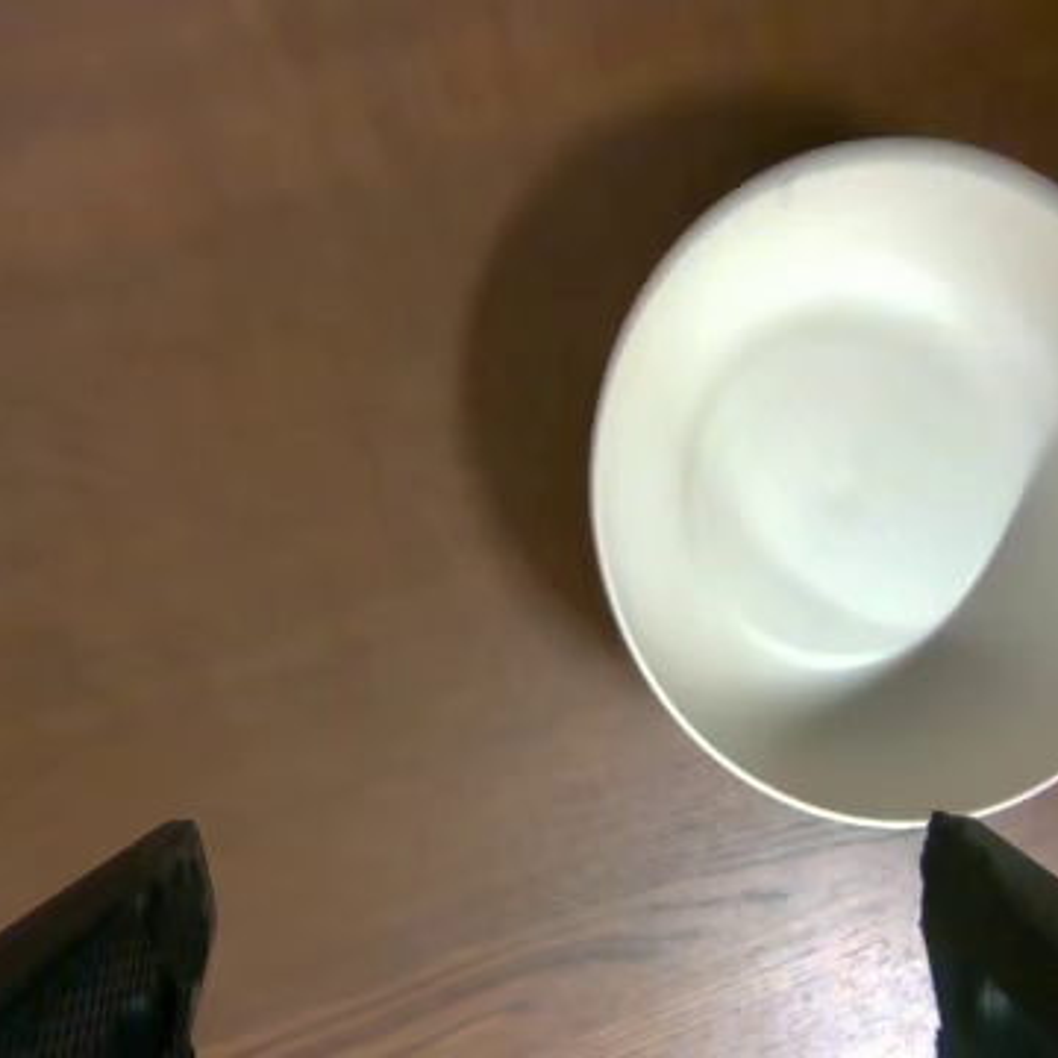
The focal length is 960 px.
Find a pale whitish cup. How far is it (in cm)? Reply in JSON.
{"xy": [900, 459], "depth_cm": 34.1}
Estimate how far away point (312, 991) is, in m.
0.298
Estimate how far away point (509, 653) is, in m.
0.313
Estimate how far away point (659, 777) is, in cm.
32.2
